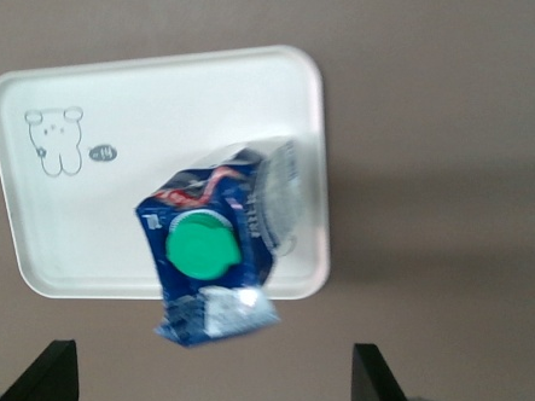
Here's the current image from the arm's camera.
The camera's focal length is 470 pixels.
How should I move, left or right, to get my gripper in line with the green cap? Answer: Easy: left.
How far does the TCP still need to travel forward to reach the level of the green cap? Answer: 9.7 cm from the fingertips.
How far is the green cap displaced vertically from the end effector's aim, in the end effector frame? Answer: Approximately 1.3 cm up.
